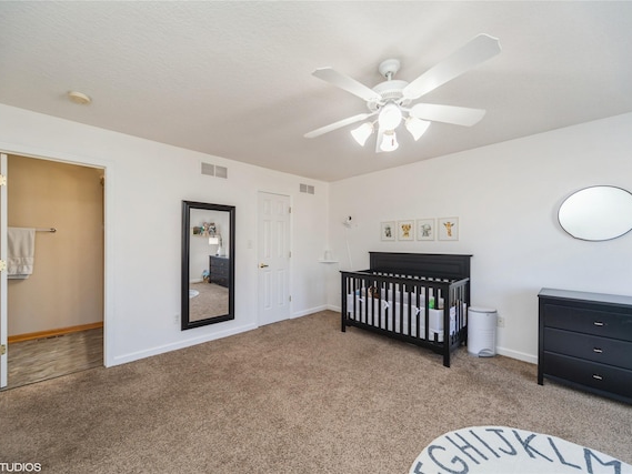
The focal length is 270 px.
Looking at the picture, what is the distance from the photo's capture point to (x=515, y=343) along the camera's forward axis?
3.02 m

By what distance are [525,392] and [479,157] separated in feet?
7.93

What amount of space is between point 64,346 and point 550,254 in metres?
5.44

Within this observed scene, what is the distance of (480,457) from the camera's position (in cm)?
163

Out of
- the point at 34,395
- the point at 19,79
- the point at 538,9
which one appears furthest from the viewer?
the point at 34,395

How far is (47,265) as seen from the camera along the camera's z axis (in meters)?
3.53

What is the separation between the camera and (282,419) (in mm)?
1947

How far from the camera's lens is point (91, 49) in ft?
5.03

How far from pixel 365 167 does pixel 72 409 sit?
13.1 ft

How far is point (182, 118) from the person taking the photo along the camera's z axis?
2.41 m

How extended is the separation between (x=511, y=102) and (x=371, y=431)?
2.66 m

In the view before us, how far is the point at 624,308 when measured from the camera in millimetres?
2124

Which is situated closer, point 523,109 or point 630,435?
point 630,435

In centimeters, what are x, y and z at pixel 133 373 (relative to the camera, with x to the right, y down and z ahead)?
(-174, 130, 256)

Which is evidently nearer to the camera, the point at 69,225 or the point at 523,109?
the point at 523,109

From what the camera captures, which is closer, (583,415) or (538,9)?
(538,9)

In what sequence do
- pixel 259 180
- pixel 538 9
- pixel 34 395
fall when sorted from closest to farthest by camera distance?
pixel 538 9, pixel 34 395, pixel 259 180

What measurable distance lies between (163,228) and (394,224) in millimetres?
3047

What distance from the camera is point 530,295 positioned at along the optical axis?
116 inches

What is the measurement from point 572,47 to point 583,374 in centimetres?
240

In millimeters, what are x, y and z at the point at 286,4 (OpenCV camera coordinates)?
(-142, -1082, 1275)

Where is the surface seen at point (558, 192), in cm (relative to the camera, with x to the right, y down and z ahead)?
(238, -44, 278)

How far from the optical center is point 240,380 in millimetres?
2462
